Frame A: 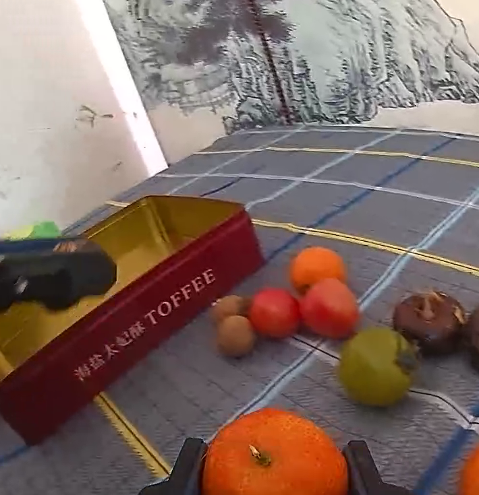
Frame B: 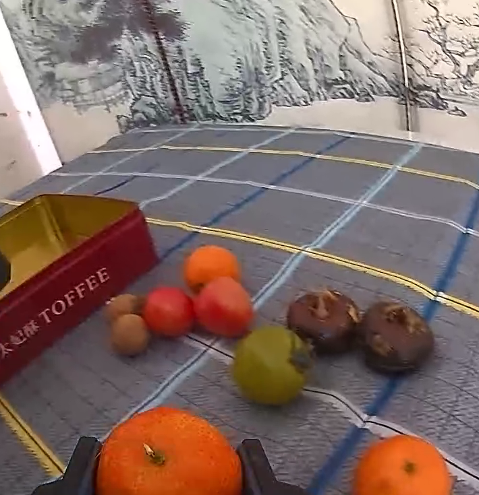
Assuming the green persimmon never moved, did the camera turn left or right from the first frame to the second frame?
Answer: right
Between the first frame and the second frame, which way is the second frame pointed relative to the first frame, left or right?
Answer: right
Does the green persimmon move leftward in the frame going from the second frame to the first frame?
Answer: no
